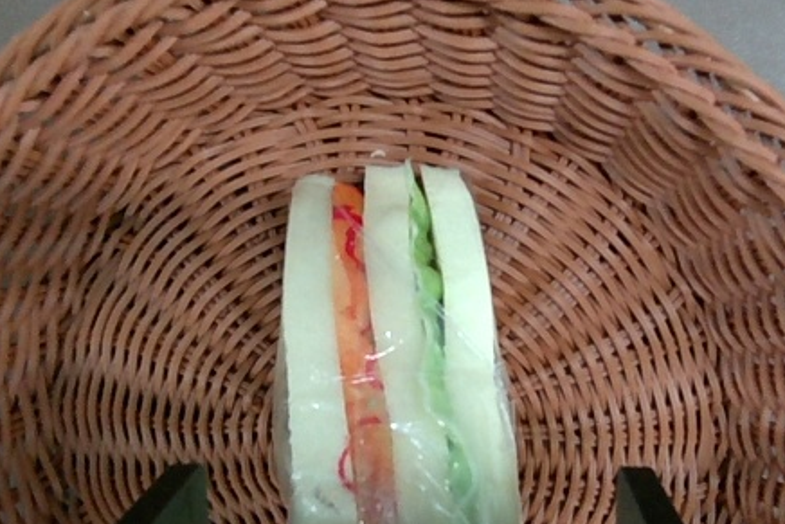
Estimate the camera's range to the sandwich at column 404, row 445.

Around 15.4 cm.

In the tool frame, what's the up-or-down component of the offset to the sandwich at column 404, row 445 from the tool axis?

Shift 1.2 cm up to line up.

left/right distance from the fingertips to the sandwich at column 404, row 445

About 0.2 cm left, I think.

